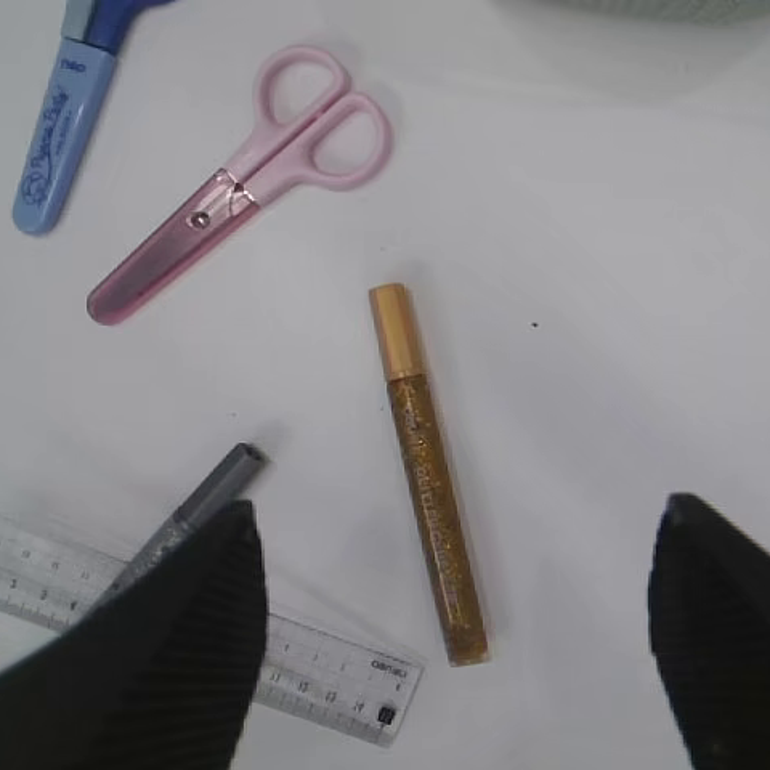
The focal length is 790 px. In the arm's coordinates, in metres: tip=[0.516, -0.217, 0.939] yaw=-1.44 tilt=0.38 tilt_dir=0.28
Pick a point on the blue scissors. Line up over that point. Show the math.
Blue scissors: pixel (95, 28)
Where the gripper would land: (469, 407)
Error right in the picture ~ -0.129 m
Error up in the picture ~ 0.131 m
Picture right, in the arm's axes = (cos(yaw), sin(yaw)) = (cos(-1.44), sin(-1.44)) = (0.130, -0.991)
Picture up, in the arm's axes = (-sin(yaw), cos(yaw)) = (0.991, 0.130)
Move = error right * picture right + error up * picture up = -0.129 * (0.130, -0.991) + 0.131 * (0.991, 0.130) = (0.113, 0.145) m
Target = tip + move = (0.516, -0.217) + (0.113, 0.145) = (0.629, -0.072) m
Length of the move = sqrt(0.113**2 + 0.145**2) = 0.184 m
Lined up before the move (within 0.02 m)? 0.184 >= 0.02, so no
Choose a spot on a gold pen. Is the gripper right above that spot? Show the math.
Gold pen: pixel (419, 437)
Where the gripper would land: (469, 407)
Error right in the picture ~ -0.016 m
Error up in the picture ~ -0.008 m
Picture right, in the arm's axes = (cos(yaw), sin(yaw)) = (cos(-1.44), sin(-1.44)) = (0.130, -0.991)
Picture up, in the arm's axes = (-sin(yaw), cos(yaw)) = (0.991, 0.130)
Move = error right * picture right + error up * picture up = -0.016 * (0.130, -0.991) + (-0.008) * (0.991, 0.130) = (-0.010, 0.015) m
Target = tip + move = (0.516, -0.217) + (-0.010, 0.015) = (0.506, -0.202) m
Length of the move = sqrt((-0.010)**2 + 0.015**2) = 0.018 m
Lined up (within 0.02 m)? 0.018 < 0.02, so yes
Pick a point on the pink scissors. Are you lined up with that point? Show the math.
Pink scissors: pixel (273, 161)
Where the gripper would land: (469, 407)
Error right in the picture ~ -0.067 m
Error up in the picture ~ 0.086 m
Picture right, in the arm's axes = (cos(yaw), sin(yaw)) = (cos(-1.44), sin(-1.44)) = (0.130, -0.991)
Picture up, in the arm's axes = (-sin(yaw), cos(yaw)) = (0.991, 0.130)
Move = error right * picture right + error up * picture up = -0.067 * (0.130, -0.991) + 0.086 * (0.991, 0.130) = (0.077, 0.078) m
Target = tip + move = (0.516, -0.217) + (0.077, 0.078) = (0.593, -0.139) m
Length of the move = sqrt(0.077**2 + 0.078**2) = 0.110 m
Lined up (within 0.02 m)? 0.110 >= 0.02, so no
